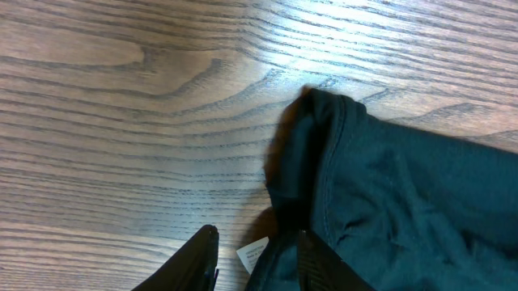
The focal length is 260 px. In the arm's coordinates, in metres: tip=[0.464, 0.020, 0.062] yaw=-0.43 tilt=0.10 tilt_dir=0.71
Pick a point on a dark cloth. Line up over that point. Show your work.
Dark cloth: pixel (388, 203)
Going straight down, the gripper lands at: (253, 162)
Offset right in the image ≈ 0.086 m
Offset up in the image ≈ -0.027 m
Image right, in the arm's axes = (cos(yaw), sin(yaw)) = (cos(-0.43), sin(-0.43)) = (0.909, -0.417)
Image up, in the arm's axes = (-sin(yaw), cos(yaw)) = (0.417, 0.909)
Move = offset right * image right + offset up * image up = 0.086 * (0.909, -0.417) + (-0.027) * (0.417, 0.909) = (0.067, -0.060) m
New position = tip + move = (0.464, 0.020) + (0.067, -0.060) = (0.531, -0.040) m
Length of the move = sqrt(0.067^2 + (-0.060)^2) = 0.090 m
Lined up before moving (within 0.02 m)? 0.090 >= 0.02, so no
